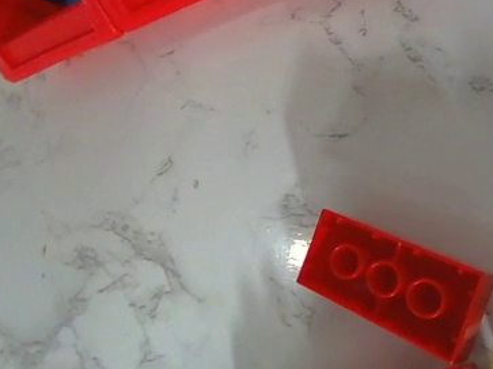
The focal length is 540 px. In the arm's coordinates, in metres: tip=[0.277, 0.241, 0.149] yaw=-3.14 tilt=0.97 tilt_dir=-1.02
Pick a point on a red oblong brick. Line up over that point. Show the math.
Red oblong brick: pixel (397, 282)
Going straight down, the gripper lands at: (441, 337)
Offset right in the image ≈ -0.014 m
Offset up in the image ≈ 0.019 m
Image right, in the arm's axes = (cos(yaw), sin(yaw)) = (cos(-3.14), sin(-3.14)) = (-1.000, -0.002)
Image up, in the arm's axes = (-sin(yaw), cos(yaw)) = (0.002, -1.000)
Move = offset right × image right + offset up × image up = -0.014 × (-1.000, -0.002) + 0.019 × (0.002, -1.000) = (0.014, -0.019) m
Goal = tip + move = (0.277, 0.241) + (0.014, -0.019) = (0.291, 0.222) m
Length of the move = √(0.014² + (-0.019)²) = 0.024 m
Lined up before moving (within 0.02 m)? 0.024 ≥ 0.02, so no
